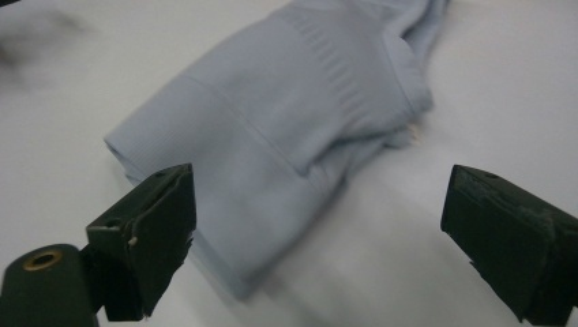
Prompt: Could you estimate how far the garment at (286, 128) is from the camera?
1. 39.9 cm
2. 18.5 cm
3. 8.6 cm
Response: 2.

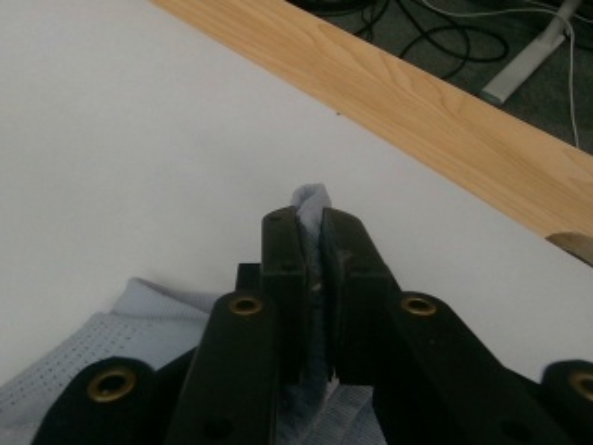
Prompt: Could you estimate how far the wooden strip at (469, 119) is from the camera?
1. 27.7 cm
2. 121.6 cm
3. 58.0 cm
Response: 1.

